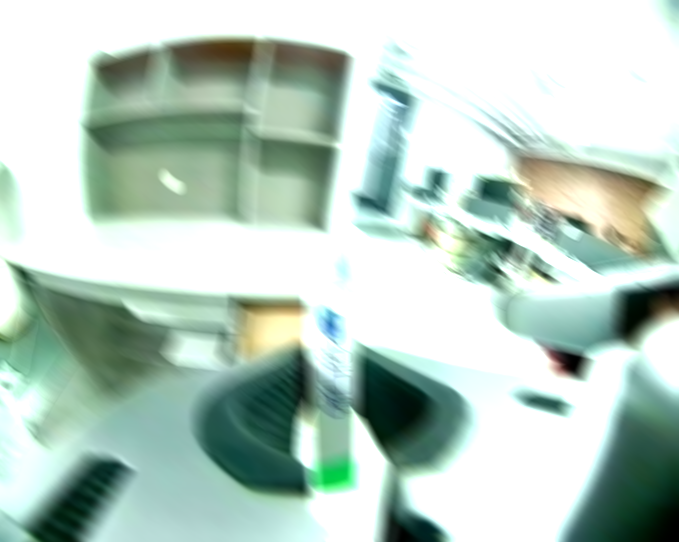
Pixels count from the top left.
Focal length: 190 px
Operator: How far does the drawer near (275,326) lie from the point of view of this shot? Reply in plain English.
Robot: It's 0.39 m away.
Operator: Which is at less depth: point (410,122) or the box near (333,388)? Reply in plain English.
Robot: I'd say the box near (333,388).
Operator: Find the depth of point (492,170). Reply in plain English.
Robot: 3.56 m, roughly.
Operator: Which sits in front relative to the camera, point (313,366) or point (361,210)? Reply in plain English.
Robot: point (313,366)
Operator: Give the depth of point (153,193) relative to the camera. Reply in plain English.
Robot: The camera is 0.47 m from point (153,193).
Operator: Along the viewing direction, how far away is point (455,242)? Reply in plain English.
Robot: Estimated at 2.54 m.
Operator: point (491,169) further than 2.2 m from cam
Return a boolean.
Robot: true
